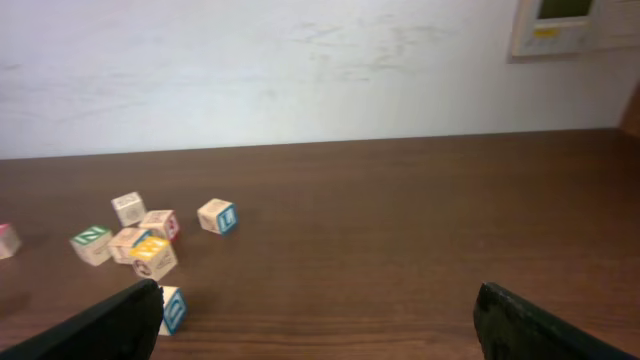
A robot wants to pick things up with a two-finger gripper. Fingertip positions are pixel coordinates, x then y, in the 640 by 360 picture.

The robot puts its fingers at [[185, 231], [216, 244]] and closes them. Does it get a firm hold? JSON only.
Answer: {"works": false, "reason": "misses"}

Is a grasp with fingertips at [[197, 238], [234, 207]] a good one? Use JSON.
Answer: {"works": true}

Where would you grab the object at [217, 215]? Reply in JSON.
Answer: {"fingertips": [[187, 225], [249, 222]]}

